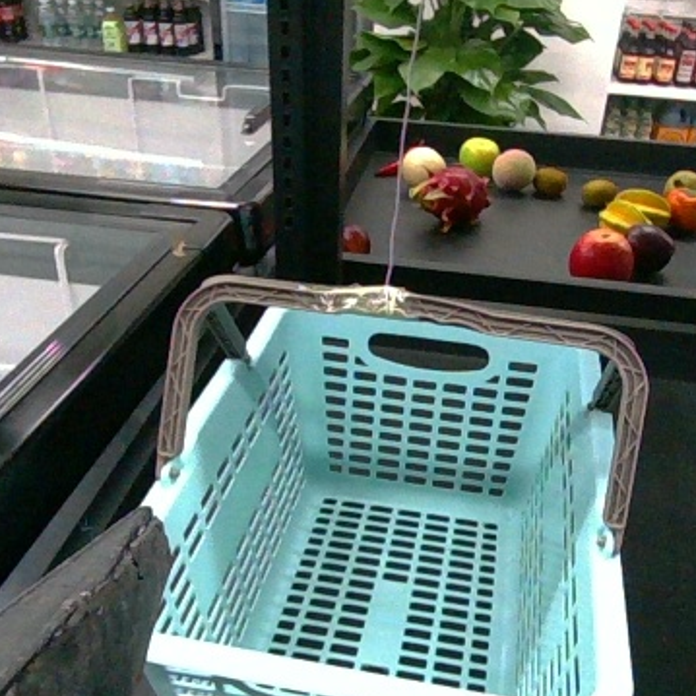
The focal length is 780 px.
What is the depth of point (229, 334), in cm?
55.4
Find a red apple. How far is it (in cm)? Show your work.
Position in the image: (600, 254)
Edges: (573, 251), (633, 256)
Apparent size = √((633 - 573)² + (256 - 251)²) = 60 px
Actual size ≈ 9.1 cm
Distance from the camera = focal length × actual size / apparent size = 780 × 9.1 / 60 = 118.3 cm
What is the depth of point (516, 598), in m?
0.66
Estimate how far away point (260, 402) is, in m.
0.63
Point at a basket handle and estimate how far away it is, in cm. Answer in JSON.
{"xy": [359, 301], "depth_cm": 46.1}
